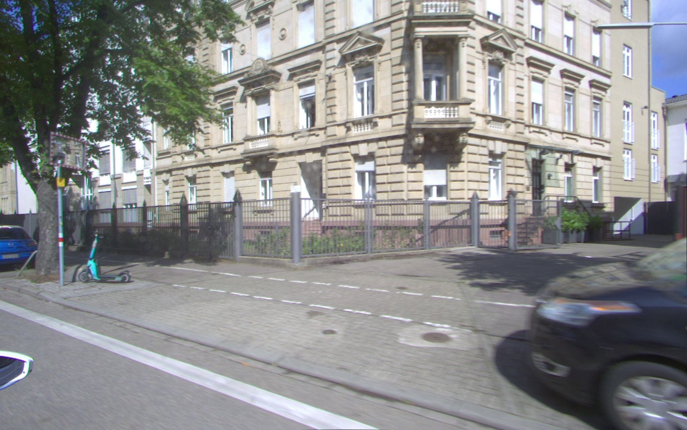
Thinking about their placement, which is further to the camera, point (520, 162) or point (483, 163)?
point (520, 162)

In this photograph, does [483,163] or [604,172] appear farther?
[604,172]

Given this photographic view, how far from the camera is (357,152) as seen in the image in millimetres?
15742

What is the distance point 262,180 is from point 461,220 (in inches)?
429

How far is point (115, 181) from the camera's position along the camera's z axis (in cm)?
2733

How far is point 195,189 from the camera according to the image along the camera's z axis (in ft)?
73.7

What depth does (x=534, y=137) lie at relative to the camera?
17.1m

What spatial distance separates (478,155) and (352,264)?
318 inches

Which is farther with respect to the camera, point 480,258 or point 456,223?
point 456,223

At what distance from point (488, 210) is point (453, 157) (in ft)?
9.06

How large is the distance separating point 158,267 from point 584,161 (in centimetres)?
2143

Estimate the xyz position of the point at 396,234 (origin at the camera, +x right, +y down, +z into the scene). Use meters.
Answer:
(1.87, 0.46, 12.51)

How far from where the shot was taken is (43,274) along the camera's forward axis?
30.5 feet

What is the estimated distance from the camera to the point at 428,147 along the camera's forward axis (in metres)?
14.5

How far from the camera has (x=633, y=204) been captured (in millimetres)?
23617

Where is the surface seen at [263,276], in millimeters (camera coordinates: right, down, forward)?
(-2061, 1362, 9035)

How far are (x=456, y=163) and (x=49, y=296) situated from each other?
534 inches

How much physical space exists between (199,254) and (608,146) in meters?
23.1

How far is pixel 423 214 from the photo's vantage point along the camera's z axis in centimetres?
1457

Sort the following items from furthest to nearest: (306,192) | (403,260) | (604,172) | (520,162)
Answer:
(604,172), (306,192), (520,162), (403,260)

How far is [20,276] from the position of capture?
31.9 ft

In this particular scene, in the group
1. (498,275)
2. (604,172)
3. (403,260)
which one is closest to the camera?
(498,275)

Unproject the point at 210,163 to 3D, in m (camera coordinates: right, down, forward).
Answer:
(-8.09, -3.37, 21.26)
